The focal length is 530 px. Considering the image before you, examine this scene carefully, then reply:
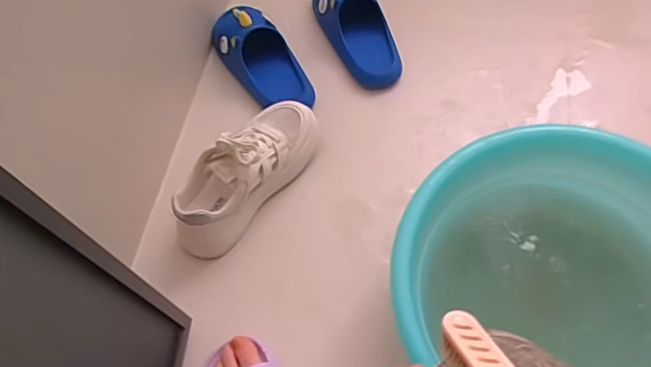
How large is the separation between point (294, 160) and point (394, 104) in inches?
7.96

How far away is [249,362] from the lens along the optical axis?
2.074ft

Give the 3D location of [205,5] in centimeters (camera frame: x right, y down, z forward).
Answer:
(-21.7, -32.2, 97.0)

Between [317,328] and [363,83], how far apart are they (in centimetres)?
40.1

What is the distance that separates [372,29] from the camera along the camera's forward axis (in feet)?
2.835

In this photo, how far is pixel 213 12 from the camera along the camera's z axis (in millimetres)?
984

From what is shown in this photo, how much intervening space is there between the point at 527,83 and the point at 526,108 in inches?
2.71

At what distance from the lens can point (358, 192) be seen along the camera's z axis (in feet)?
2.509

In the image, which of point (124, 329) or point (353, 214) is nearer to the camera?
point (124, 329)

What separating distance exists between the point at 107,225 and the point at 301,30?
460 mm

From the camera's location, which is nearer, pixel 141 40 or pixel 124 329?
pixel 124 329

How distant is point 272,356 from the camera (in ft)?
2.131

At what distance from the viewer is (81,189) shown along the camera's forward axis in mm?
732

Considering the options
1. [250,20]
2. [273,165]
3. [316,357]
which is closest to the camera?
[316,357]

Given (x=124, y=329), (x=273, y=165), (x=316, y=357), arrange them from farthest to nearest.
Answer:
(x=273, y=165), (x=316, y=357), (x=124, y=329)

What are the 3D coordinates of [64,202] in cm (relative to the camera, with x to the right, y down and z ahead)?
(-34.0, 2.4, 70.4)

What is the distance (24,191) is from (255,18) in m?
0.594

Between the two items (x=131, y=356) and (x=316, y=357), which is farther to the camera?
(x=316, y=357)

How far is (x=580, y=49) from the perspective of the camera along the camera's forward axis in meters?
0.901

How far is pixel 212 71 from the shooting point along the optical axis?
89.3cm

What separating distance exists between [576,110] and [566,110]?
22mm

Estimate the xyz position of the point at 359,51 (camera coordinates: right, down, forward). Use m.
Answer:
(0.055, -0.213, 0.858)

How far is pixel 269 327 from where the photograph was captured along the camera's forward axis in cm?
70.0
